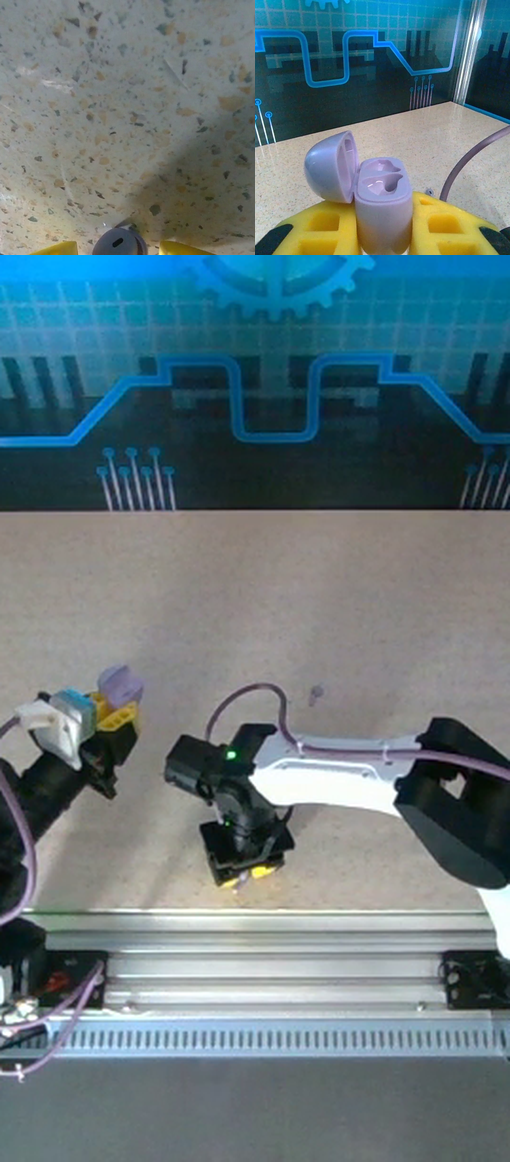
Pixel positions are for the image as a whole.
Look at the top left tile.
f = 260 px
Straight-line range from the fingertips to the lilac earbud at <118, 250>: 1.1 centimetres.
